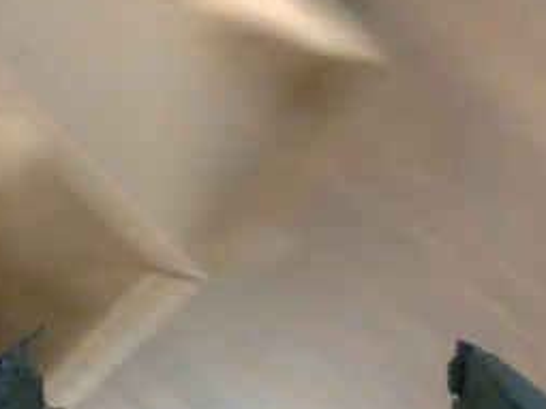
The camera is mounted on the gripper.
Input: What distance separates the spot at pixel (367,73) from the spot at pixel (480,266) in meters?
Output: 0.126m.
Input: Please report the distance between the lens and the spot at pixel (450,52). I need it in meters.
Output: 0.389m.
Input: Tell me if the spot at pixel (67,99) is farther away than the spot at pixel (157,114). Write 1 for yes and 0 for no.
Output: 0
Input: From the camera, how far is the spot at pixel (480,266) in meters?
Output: 0.398m.
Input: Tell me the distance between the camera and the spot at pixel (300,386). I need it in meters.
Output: 0.378m.
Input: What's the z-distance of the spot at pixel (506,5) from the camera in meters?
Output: 0.396m.
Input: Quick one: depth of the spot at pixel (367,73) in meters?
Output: 0.379m.
